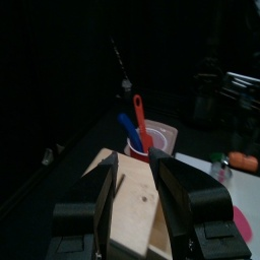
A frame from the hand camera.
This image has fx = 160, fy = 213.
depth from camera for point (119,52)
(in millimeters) 860 mm
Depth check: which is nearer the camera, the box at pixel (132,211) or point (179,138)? the box at pixel (132,211)
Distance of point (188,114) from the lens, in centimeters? 76.2 cm
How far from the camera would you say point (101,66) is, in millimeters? 723 mm
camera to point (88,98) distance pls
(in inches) 26.5 in
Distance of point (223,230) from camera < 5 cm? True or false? false
